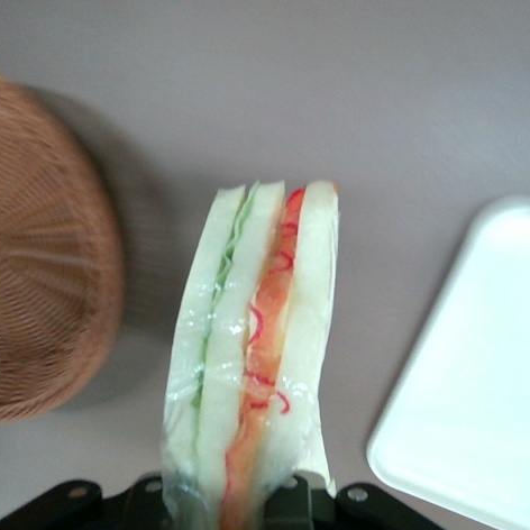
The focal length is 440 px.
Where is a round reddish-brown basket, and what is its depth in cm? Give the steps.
Pixel: (5, 258)
Edge pixels: (31, 97), (31, 416)
Apparent span = 416 - 97 = 319 px
Physical span ≈ 25.3 cm
Distance = focal length * physical span / apparent span = 440 * 25.3 / 319 = 34.9 cm
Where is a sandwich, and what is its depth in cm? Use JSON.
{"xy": [254, 358], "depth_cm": 12.1}
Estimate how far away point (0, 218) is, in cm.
36.8
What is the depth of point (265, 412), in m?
0.12
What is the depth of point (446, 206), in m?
0.33
